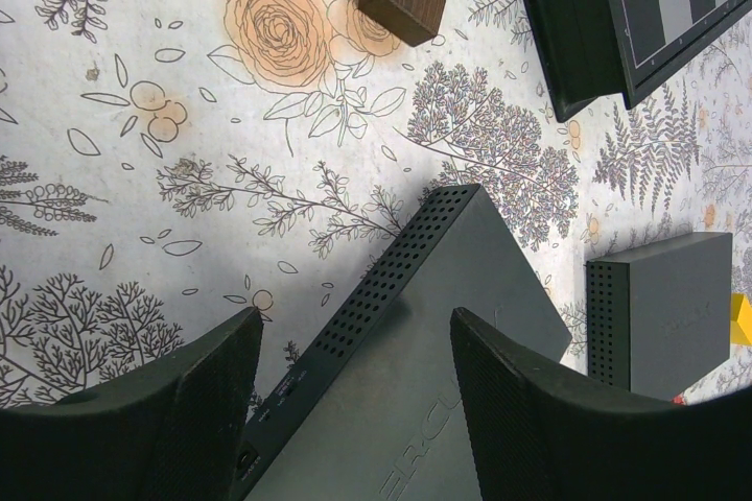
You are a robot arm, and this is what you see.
the yellow block at (x=744, y=318) left/right of gripper: Right
TCP to the yellow block at (x=744, y=318) along tool axis: 11.3 cm
